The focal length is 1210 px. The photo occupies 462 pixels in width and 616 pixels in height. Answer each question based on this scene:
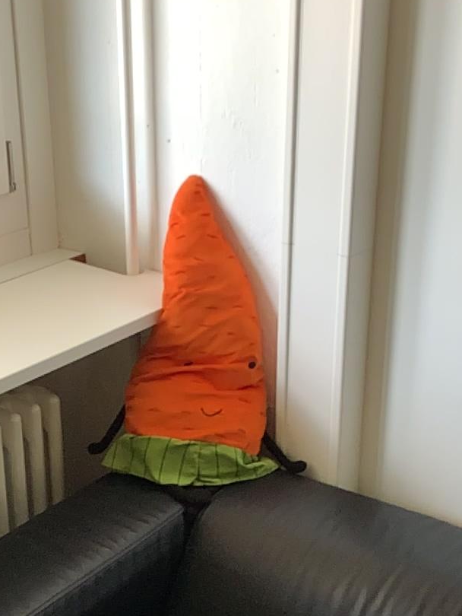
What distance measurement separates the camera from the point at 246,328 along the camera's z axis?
79.5 inches

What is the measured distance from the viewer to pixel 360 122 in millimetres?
1816

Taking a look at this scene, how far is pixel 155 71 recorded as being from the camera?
2.04 meters

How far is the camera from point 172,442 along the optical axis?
1.94 m

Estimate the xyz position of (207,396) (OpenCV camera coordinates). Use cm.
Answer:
(-4, 14, 197)

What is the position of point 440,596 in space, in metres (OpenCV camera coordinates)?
(0.30, 0.41, 1.70)

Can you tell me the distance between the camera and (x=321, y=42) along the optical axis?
1797 millimetres

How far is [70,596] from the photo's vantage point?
5.77 feet

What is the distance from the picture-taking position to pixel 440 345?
1872 mm

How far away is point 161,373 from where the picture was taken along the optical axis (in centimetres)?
197

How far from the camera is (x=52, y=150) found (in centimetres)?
221
